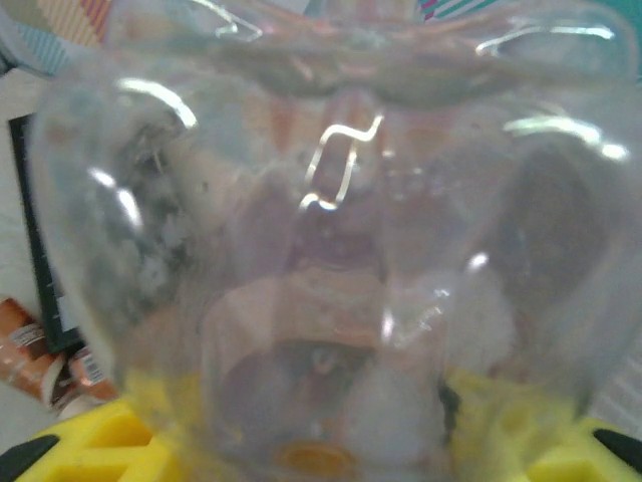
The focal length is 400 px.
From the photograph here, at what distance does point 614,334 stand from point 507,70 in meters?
0.180

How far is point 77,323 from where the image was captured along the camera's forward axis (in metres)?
0.415

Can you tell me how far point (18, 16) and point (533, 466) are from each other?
78.9 cm

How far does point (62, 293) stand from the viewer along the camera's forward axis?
0.429m

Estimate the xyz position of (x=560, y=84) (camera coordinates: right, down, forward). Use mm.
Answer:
(137, -89, 220)

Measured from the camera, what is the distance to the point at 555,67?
0.708ft

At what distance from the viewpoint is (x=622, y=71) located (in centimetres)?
20.9

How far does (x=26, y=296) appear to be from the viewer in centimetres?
46.8

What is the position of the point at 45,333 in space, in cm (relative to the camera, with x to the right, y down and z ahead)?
(-28.3, 9.6, 40.8)

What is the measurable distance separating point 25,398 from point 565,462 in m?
0.517

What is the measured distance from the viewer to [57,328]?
1.348 ft

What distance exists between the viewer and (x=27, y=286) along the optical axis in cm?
47.4

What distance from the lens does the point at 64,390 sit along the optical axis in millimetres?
389

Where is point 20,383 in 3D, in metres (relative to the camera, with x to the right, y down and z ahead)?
(-0.288, 0.137, 0.380)

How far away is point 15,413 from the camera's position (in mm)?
410

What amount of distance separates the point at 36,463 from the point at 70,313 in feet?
1.404

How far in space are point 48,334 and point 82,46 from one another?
0.418m
